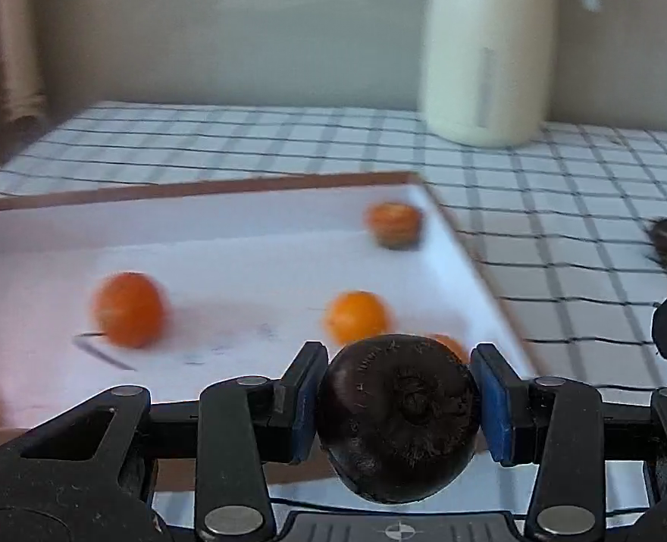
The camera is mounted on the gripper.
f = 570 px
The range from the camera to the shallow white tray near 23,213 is 36.6 centimeters.
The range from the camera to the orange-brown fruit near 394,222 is 37.7 centimeters.
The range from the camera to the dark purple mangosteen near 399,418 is 11.9 centimeters.
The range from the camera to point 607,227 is 41.4 centimeters.
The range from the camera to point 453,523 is 6.3 centimeters.
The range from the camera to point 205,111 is 64.4 centimeters.
